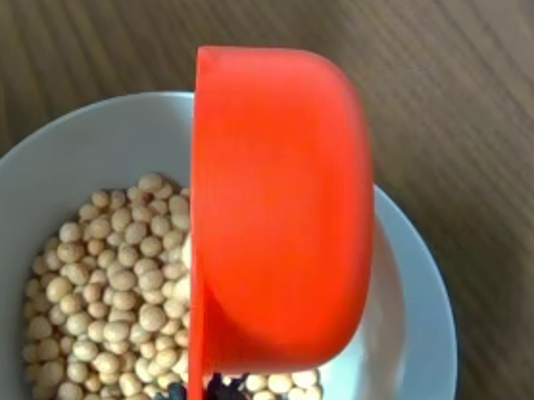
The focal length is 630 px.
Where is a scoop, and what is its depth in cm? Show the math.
Pixel: (279, 131)
Edge pixels: (193, 246), (370, 250)
Apparent size = √((370 − 193)² + (250 − 246)²) = 177 px
Physical size ≈ 2.7 cm
Distance = focal length × physical size / apparent size = 630 × 2.7 / 177 = 9.6 cm
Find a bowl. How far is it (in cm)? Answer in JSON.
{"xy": [121, 139], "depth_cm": 18.1}
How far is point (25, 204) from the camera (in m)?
0.180
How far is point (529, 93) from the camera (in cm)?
25.9
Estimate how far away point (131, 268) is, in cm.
19.1
